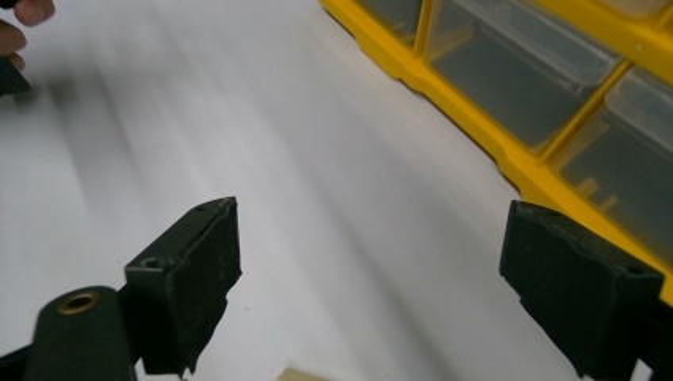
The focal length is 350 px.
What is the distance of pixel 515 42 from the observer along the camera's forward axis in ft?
0.62

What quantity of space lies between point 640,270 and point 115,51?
40.2cm

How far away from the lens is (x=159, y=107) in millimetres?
290

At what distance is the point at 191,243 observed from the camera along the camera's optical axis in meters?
0.07

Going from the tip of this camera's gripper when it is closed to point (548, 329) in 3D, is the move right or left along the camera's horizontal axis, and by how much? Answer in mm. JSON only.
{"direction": "right", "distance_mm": 41}

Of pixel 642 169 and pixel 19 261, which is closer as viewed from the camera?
pixel 642 169

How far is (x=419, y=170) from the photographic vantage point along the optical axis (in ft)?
0.81

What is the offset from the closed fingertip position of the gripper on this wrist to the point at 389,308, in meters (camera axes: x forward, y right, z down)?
(0.091, 0.023, 0.063)

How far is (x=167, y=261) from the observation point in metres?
0.07

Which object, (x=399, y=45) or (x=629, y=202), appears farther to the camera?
(x=399, y=45)

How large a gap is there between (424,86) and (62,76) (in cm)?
32.2

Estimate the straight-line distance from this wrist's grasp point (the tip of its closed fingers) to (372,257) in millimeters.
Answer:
113

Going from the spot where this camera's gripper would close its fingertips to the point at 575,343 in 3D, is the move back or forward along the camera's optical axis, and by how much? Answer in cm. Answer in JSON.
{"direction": "back", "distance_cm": 4.0}

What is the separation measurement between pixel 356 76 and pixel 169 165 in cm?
16.7

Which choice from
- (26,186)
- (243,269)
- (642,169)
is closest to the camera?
(642,169)

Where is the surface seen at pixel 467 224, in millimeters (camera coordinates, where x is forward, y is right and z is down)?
(226, 86, 22)

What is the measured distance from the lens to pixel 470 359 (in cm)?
18.9

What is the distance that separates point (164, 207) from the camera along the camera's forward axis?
0.24 m

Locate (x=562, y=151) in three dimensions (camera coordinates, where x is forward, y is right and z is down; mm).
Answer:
(199, 132, -23)

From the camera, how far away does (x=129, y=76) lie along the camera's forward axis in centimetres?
30.9

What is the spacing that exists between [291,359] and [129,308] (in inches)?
5.86

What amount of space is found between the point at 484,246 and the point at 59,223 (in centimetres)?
29.1

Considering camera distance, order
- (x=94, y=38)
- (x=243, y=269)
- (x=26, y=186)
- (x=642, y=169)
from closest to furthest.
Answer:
(x=642, y=169) < (x=243, y=269) < (x=26, y=186) < (x=94, y=38)

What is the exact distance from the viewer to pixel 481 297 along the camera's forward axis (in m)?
0.20

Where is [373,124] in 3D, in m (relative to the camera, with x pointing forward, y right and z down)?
(0.269, 0.029, -0.051)

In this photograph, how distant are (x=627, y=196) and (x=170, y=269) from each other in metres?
0.22
